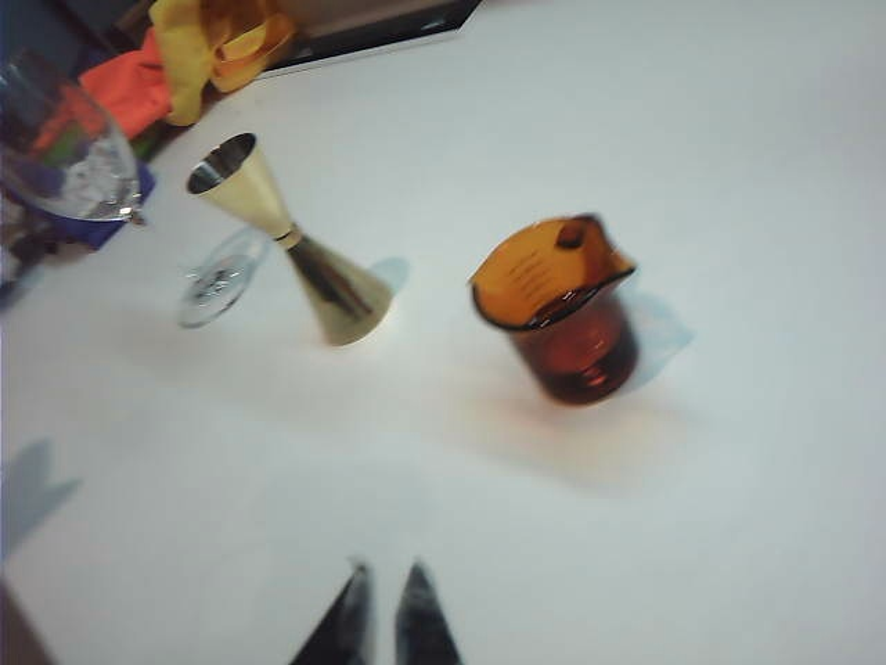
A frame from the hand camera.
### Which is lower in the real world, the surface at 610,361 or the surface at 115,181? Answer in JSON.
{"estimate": "surface at 610,361"}

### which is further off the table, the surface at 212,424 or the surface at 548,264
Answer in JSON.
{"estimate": "surface at 548,264"}

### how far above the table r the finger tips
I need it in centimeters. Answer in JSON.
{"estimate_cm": 14.8}

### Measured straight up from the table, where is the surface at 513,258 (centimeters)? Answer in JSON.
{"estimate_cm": 5.4}

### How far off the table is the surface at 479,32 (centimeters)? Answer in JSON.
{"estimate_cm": 0.0}

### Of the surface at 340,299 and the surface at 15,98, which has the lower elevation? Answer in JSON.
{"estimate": "surface at 340,299"}

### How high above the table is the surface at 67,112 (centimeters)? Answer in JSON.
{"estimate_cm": 16.1}

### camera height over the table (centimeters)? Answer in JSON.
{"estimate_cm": 22.8}

